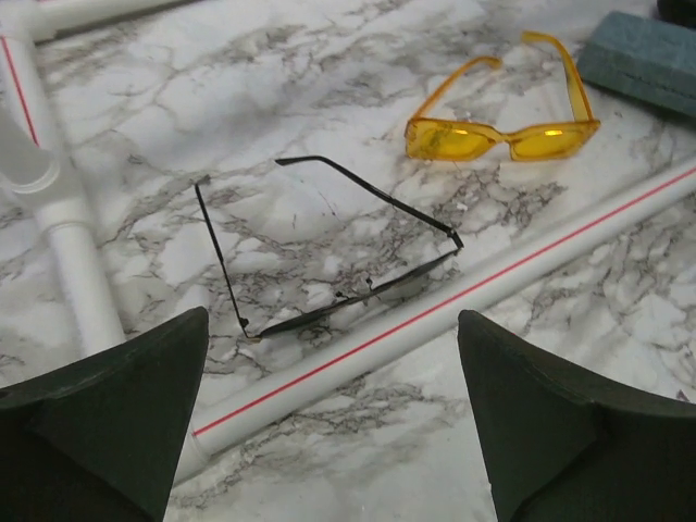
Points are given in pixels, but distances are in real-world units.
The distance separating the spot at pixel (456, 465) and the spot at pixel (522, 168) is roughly 23.5 cm.
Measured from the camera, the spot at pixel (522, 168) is 35.0 cm away.
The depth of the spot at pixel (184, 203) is 31.8 cm.
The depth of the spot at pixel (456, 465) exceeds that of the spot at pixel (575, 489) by 18.5 cm.
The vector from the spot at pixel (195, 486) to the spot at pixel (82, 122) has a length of 29.2 cm.
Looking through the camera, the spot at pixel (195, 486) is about 24.4 cm away.
